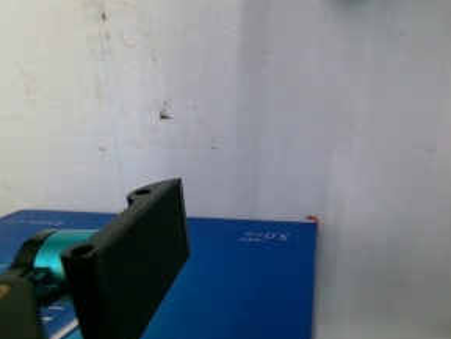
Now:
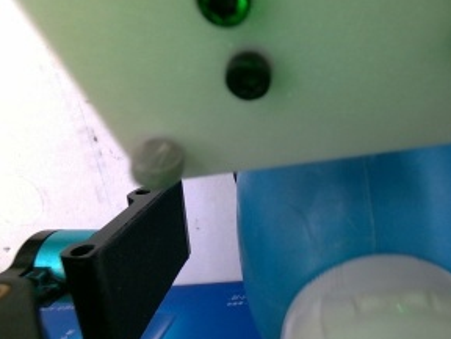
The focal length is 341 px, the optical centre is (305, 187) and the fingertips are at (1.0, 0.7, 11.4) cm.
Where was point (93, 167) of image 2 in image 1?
[96, 53]
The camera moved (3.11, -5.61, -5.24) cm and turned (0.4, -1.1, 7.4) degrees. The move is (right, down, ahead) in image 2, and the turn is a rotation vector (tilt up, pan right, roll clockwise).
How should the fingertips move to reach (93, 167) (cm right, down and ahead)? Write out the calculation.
Same point in image 1: (96, 53)
Lens distortion: small
Without the rotation = (96, 53) rotated by (-0.4, 1.1, -7.4) degrees = (90, 84)
Shift in y = 84 - 167 = -83 px
Pixels from centre = 84 - 187 = -103 px
Depth = (focal length × move down - pixels from centre × move ahead) / shift = (341 × (-5.61) - (-103) × (-5.24)) / (-83) = (-1913.01 - 539.72) / (-83) = -2452.73 / (-83) = 29.6 cm
Right of the camera ≈ -18.6 cm
Down from the camera ≈ -1.8 cm
From the fingertips = (right, down, depth) - fingertips = (-18.6, -1.8, 29.6) - (1.0, 0.7, 11.4) = (-19.6, -2.5, 18.2) cm
If I closed now, would that point be between the fingertips? no
